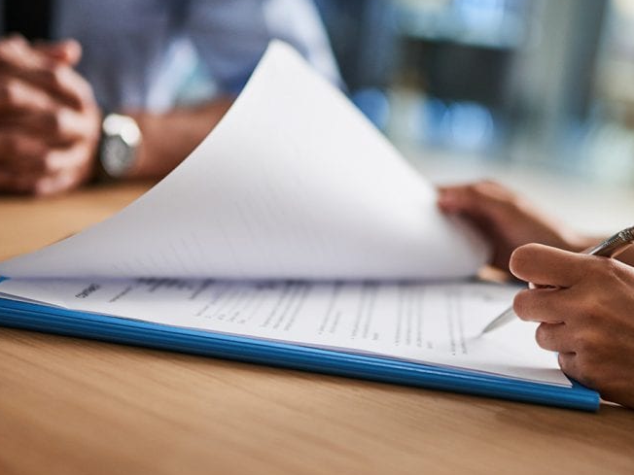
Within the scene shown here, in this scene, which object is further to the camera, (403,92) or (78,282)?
(403,92)

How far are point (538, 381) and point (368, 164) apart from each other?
0.79 ft

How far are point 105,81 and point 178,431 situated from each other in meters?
0.96

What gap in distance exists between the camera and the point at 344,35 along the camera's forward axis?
9.61m

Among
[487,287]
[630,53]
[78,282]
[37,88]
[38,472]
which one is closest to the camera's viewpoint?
[38,472]

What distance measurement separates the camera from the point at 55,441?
0.30m

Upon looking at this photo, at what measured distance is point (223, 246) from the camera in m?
0.48

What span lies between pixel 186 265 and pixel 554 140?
813cm

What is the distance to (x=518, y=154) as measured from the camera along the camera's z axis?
783cm

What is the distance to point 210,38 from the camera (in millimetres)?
1131

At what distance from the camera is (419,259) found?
1.85 ft

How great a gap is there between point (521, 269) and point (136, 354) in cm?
23

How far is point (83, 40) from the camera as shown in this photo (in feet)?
3.60

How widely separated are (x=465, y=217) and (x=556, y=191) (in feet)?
18.0

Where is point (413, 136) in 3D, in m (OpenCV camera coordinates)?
(1.18, -1.23, 8.28)

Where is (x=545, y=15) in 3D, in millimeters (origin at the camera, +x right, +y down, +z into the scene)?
(2695, -2622, 7866)

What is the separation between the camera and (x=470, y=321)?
1.56 feet

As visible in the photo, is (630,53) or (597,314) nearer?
(597,314)

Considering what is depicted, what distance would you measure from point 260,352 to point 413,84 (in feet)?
26.8

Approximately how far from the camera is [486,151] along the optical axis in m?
7.88

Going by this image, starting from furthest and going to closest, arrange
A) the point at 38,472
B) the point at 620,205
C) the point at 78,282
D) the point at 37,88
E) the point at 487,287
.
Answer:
the point at 620,205 > the point at 37,88 > the point at 487,287 > the point at 78,282 > the point at 38,472

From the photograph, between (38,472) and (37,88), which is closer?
(38,472)

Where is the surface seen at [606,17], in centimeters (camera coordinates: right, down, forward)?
(336, -256, 773)
